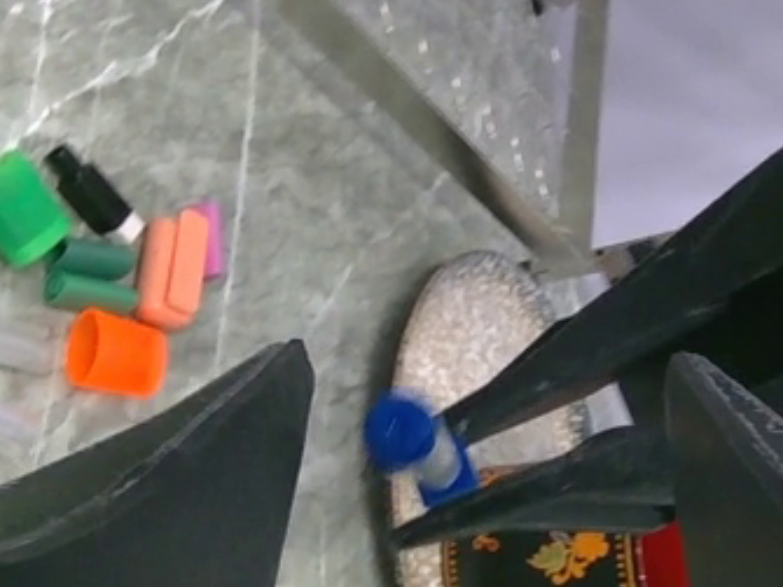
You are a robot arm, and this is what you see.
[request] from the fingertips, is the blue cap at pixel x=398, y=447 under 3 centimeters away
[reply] no
